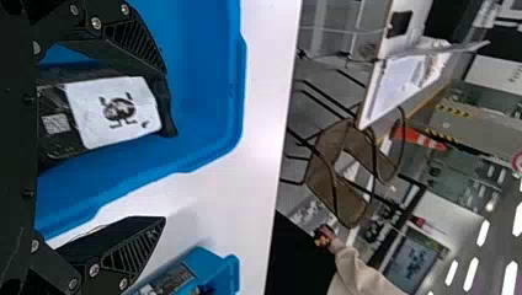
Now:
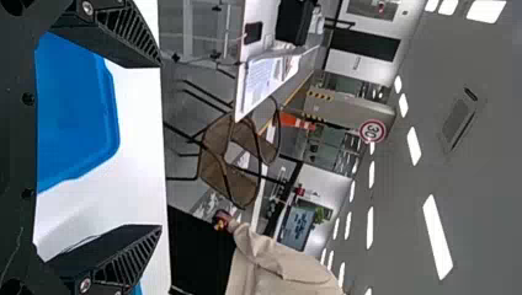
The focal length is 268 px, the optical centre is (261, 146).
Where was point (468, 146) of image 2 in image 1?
out of view
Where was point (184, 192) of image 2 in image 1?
[285, 194]
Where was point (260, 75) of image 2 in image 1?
[397, 77]
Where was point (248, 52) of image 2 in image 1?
[389, 47]
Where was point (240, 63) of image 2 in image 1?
[378, 60]
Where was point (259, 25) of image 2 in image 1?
[407, 15]
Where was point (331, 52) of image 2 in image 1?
[478, 59]
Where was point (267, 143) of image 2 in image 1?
[385, 158]
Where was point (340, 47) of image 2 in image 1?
[493, 53]
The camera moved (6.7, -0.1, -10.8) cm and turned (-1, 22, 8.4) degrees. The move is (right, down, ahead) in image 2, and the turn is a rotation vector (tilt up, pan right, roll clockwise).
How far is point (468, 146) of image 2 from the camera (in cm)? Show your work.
Match in image 1: out of view, so can't triangulate
Estimated depth ≈ 323.1 cm
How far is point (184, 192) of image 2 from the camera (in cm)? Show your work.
Match in image 1: (285, 194)
Lens distortion: small
With the camera's turn undone = (285, 194) rotated by (1, -22, -8.4) degrees = (187, 194)
Parallax in x = 187 - 184 = 3 px, too small to triangulate
Estimated depth ≈ 249.4 cm
